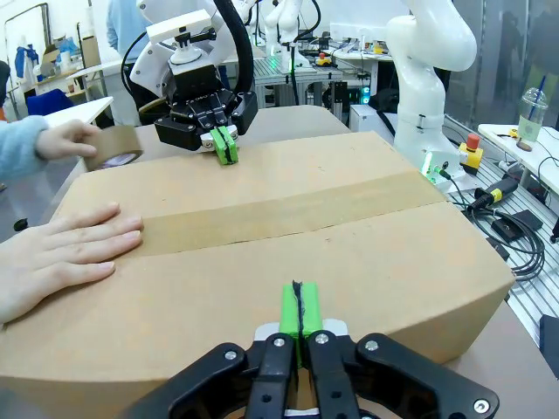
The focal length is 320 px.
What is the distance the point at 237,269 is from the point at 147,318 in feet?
0.21

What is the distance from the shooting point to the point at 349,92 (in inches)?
90.31

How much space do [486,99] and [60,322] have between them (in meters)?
3.82

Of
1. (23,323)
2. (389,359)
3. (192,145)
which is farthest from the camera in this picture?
(192,145)

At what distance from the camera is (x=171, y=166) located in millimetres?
314

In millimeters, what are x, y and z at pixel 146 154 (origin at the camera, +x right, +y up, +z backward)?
(-268, 121, -598)

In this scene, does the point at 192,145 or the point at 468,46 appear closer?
the point at 192,145

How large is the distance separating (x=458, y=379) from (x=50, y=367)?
195mm

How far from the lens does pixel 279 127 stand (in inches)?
26.34

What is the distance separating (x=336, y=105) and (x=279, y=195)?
2.17 meters

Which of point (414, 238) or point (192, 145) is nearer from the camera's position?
point (414, 238)

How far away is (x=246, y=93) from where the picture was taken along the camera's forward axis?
357 millimetres

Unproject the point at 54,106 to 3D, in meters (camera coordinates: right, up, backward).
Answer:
(-2.262, 1.087, -2.498)

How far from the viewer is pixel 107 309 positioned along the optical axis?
16.7cm

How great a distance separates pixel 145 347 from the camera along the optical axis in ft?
0.47

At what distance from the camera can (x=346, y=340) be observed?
107 millimetres

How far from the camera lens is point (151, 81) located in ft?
1.24
